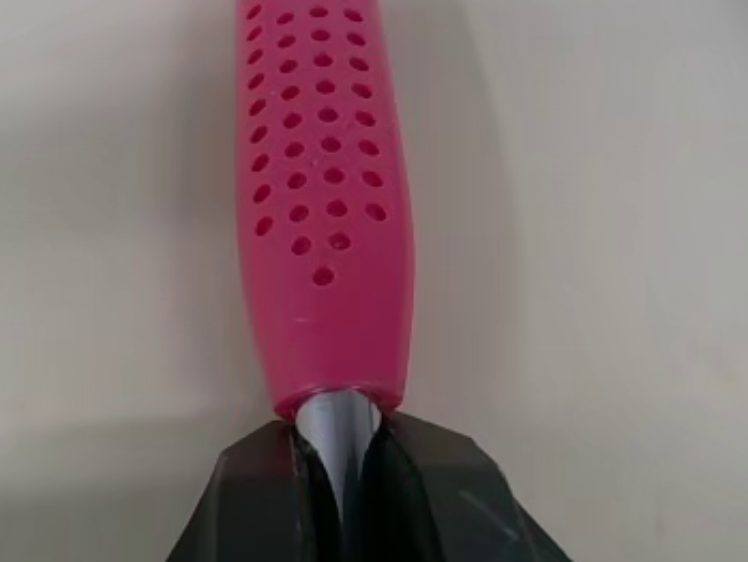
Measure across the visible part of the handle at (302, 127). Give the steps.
Physical span ~ 2.0 cm
Edges: (238, 132), (394, 122)
Span in the image = sqrt((394 - 238)**2 + (132 - 122)**2) = 156 px
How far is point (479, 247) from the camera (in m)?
0.114
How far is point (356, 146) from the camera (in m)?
0.101
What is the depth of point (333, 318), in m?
0.091
